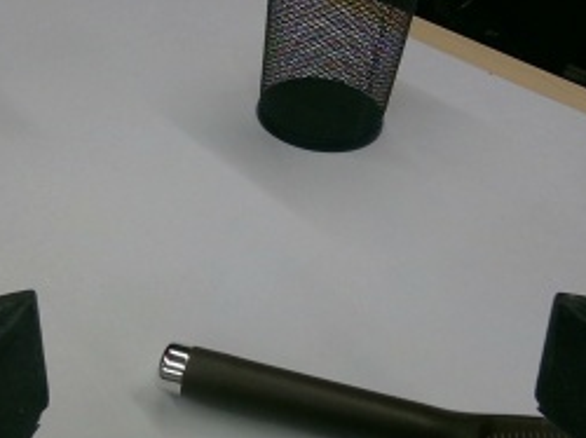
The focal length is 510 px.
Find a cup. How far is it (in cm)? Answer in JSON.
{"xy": [331, 66], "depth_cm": 27.0}
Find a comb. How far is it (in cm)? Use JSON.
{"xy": [315, 399], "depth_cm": 17.6}
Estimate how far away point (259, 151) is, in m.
0.307
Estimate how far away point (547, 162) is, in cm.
31.7
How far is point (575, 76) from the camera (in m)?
1.716
